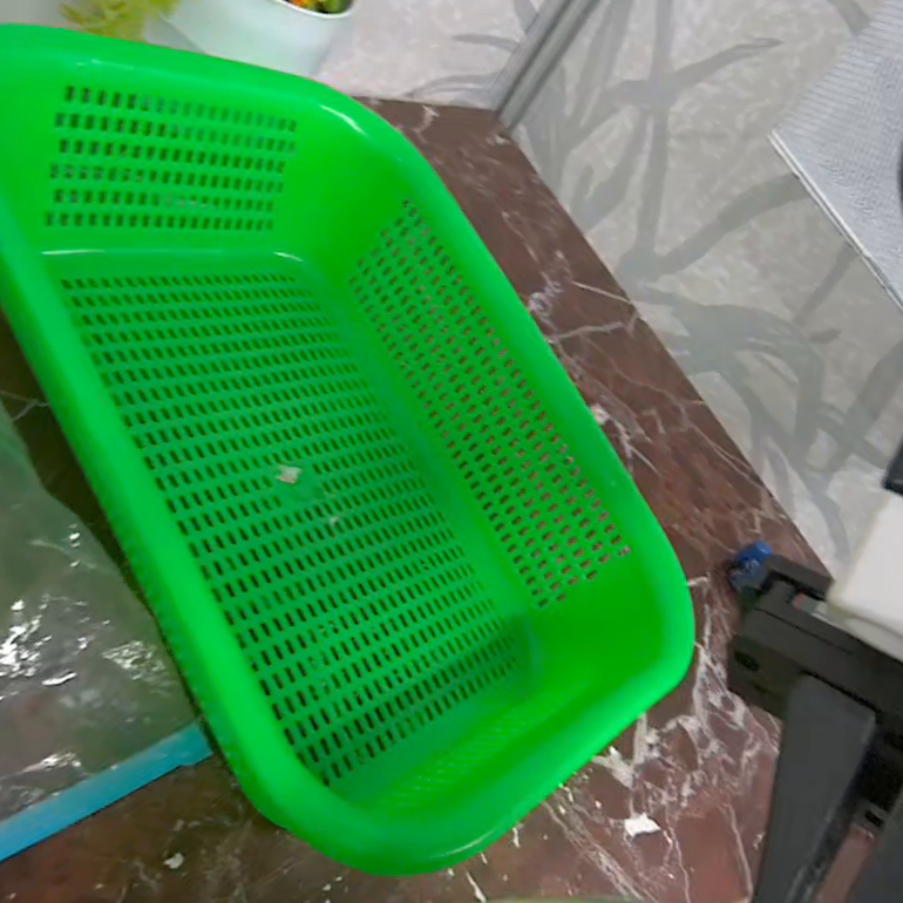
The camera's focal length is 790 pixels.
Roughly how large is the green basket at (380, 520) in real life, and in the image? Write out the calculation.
Actual span: about 37.4 cm
Edge pixels: (145, 47), (527, 811)
Apparent span = sqrt((527 - 145)^2 + (811 - 47)^2) = 854 px
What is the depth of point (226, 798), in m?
0.332
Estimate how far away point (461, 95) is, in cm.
81.5
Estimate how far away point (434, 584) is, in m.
0.453
